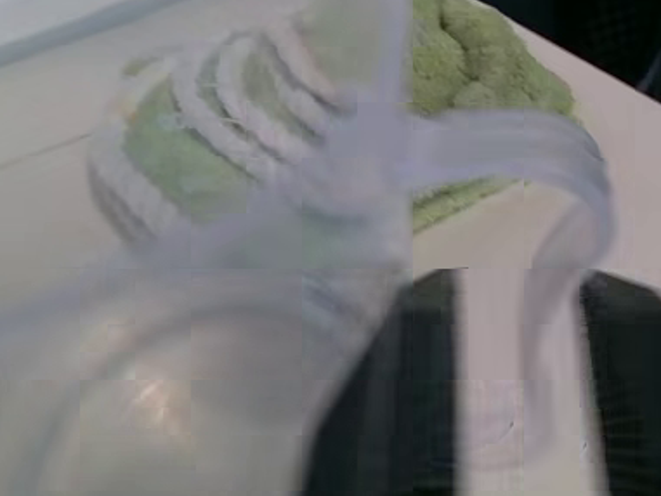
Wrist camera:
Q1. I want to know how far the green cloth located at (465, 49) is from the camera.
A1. 255 mm

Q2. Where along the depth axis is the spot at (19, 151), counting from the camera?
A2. 266 mm

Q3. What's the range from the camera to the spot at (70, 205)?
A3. 239 mm

